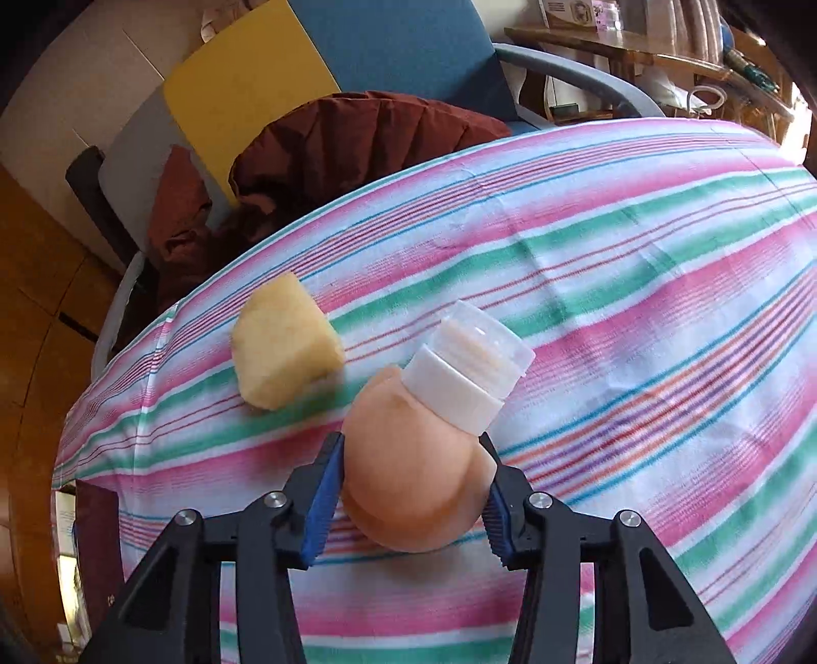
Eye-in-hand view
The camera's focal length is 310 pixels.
With the camera held level facing south, which way from centre lies the striped cloth near <648, 254>, east or west?

West.

Of the right or left border of the picture, which does the striped cloth near <648, 254> sit away from?

Left.

